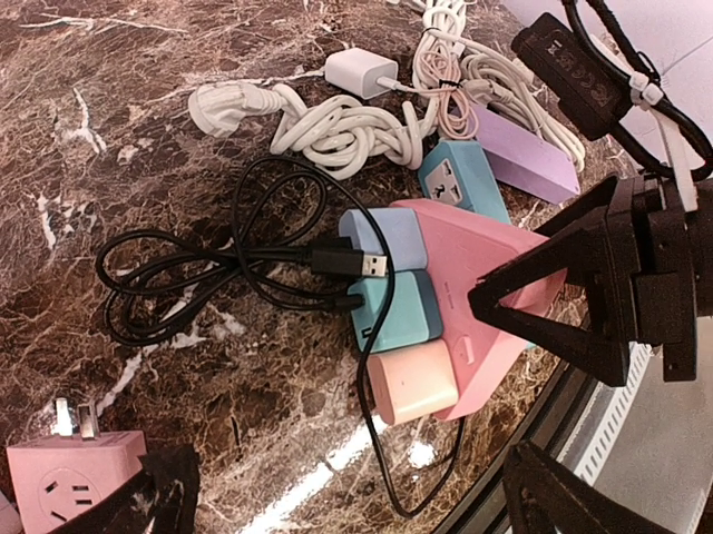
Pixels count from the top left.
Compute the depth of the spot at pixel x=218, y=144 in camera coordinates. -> 24.4cm
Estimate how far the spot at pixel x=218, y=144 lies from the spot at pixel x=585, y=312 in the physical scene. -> 36.0cm
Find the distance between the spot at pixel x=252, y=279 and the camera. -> 21.1cm
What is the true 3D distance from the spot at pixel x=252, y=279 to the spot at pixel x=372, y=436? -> 12.0cm
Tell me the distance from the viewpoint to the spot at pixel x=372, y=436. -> 22.2cm
